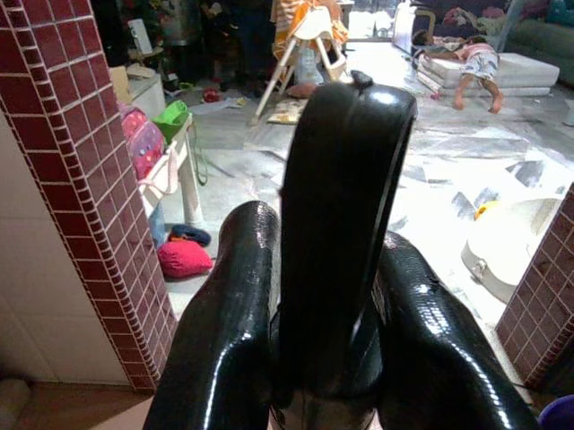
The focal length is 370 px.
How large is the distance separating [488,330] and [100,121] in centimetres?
106.4

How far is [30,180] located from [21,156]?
0.04 metres

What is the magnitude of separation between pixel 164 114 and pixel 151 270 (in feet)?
1.78

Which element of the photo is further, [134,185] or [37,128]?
[134,185]

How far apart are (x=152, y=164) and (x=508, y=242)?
44.52 inches

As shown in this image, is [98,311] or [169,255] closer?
[98,311]

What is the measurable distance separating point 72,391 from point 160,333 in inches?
10.59

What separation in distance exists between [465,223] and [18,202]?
54.43 inches

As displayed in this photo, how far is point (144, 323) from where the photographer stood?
773 millimetres

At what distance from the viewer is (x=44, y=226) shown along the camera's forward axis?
595mm

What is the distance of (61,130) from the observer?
500mm

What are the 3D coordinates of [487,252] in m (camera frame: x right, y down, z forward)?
(0.634, 0.126, 1.152)

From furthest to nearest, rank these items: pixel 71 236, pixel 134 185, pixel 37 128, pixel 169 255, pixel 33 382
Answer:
pixel 169 255
pixel 33 382
pixel 134 185
pixel 71 236
pixel 37 128

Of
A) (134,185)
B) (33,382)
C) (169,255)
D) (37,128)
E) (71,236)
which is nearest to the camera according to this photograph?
(37,128)

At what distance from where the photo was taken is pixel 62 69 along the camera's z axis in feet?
1.63

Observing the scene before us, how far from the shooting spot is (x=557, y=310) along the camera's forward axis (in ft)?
2.55

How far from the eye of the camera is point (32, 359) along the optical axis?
2.765ft

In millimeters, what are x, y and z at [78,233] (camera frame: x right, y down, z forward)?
(-342, 34, 592)

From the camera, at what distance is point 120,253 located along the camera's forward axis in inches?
26.10

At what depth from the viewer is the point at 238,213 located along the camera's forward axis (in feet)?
0.30

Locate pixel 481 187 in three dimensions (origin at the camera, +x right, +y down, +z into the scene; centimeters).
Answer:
(86.0, -11.1, 161.3)

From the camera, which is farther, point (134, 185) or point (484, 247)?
point (484, 247)

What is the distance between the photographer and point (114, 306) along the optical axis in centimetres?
69.8
